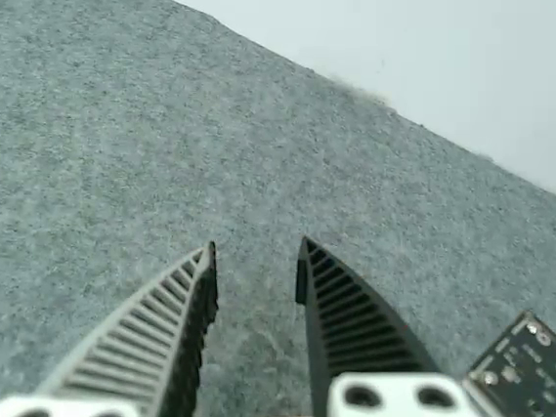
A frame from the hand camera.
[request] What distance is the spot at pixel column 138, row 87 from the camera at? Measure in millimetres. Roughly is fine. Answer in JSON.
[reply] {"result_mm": 295}
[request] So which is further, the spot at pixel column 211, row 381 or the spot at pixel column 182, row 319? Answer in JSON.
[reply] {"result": "spot at pixel column 211, row 381"}
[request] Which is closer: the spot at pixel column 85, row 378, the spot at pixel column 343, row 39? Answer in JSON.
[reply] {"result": "spot at pixel column 85, row 378"}
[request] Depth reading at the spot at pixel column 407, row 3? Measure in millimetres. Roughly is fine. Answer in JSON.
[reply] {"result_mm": 344}
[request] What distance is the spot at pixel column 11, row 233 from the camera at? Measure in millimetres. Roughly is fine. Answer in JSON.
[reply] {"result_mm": 219}
